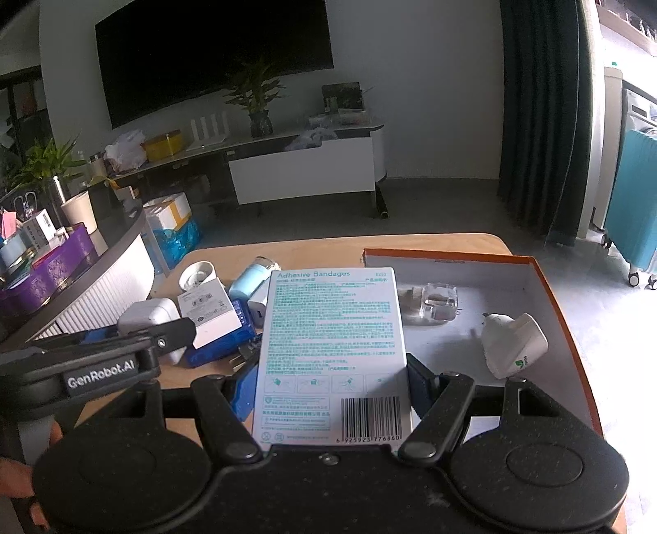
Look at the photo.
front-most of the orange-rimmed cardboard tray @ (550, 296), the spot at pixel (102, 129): The orange-rimmed cardboard tray @ (550, 296).
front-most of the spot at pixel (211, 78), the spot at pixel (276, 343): The spot at pixel (276, 343).
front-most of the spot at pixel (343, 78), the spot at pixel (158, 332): The spot at pixel (158, 332).
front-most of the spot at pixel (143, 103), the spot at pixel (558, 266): The spot at pixel (558, 266).
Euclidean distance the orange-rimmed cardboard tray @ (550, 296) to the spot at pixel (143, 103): 196.2 cm.
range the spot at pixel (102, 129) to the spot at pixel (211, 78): 88.0 cm.
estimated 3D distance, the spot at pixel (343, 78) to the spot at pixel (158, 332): 153.6 cm.
